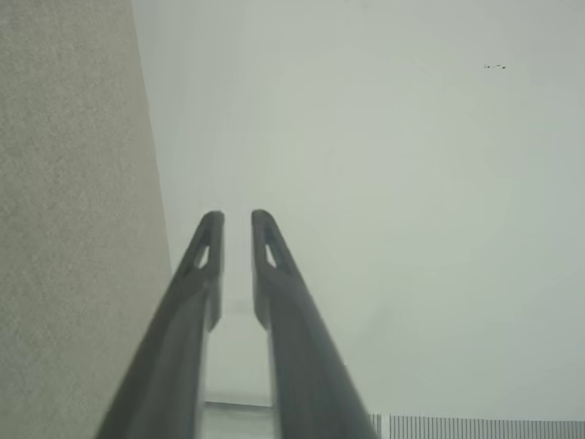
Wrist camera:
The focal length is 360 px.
lens-to-spot at (x=175, y=187) distance (mm): 702
the spot at (x=540, y=122) vs the spot at (x=216, y=51) closest: spot at (x=216, y=51)
the spot at (x=477, y=107) distance to camera (mm): 623
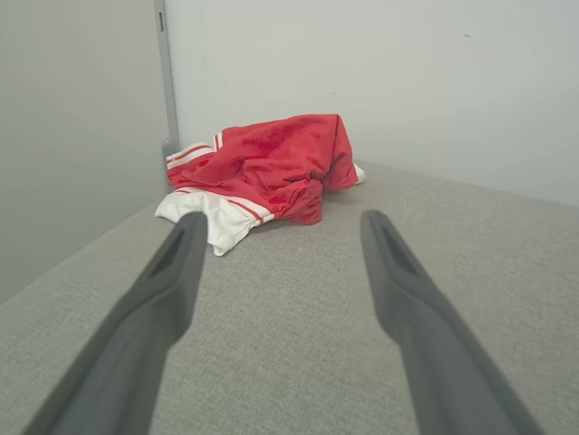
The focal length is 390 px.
lens-to-spot at (x=347, y=166) distance (mm): 401
the spot at (x=103, y=73) vs the spot at (x=247, y=154) closest: spot at (x=247, y=154)
the spot at (x=356, y=421) distance to camera (mm): 224
